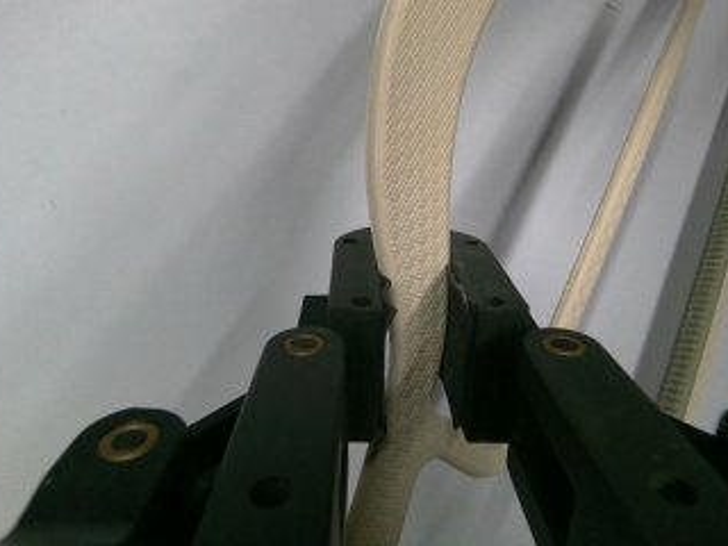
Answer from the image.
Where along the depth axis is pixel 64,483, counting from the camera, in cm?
about 5.2 centimetres

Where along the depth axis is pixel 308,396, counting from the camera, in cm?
about 6.2 centimetres

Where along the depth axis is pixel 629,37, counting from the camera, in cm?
about 16.9 centimetres

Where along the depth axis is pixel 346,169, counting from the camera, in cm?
about 14.6 centimetres

